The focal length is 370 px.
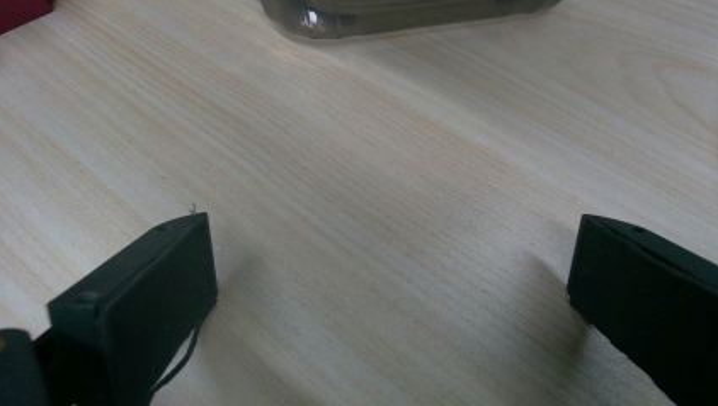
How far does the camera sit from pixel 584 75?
0.13 m

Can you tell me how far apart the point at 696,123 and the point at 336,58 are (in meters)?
0.12

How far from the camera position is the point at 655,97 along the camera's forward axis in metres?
0.13

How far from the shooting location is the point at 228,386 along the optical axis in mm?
88

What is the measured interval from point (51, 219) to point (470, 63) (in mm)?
145

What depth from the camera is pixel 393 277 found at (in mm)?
100

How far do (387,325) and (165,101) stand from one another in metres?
0.10

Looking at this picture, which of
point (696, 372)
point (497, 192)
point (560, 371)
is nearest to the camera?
point (696, 372)

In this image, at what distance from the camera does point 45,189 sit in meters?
0.11

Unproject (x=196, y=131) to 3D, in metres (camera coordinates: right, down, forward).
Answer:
(-0.053, -0.023, 0.121)

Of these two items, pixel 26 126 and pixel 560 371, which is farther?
pixel 26 126

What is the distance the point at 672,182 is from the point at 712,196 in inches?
0.43

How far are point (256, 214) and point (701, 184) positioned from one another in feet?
0.44

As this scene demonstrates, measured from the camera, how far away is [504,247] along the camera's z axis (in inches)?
4.07

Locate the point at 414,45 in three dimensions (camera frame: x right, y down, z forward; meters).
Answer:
(0.021, -0.060, 0.139)

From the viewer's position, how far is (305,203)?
0.11 m

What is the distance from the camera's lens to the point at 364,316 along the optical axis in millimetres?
95

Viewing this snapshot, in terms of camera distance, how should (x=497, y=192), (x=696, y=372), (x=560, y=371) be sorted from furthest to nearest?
(x=497, y=192), (x=560, y=371), (x=696, y=372)

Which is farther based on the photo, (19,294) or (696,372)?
(19,294)

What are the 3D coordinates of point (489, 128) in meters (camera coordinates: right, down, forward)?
(0.043, -0.025, 0.122)

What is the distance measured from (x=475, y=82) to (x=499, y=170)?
0.121 feet

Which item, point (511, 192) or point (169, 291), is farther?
point (511, 192)

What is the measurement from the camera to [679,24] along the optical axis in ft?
0.48
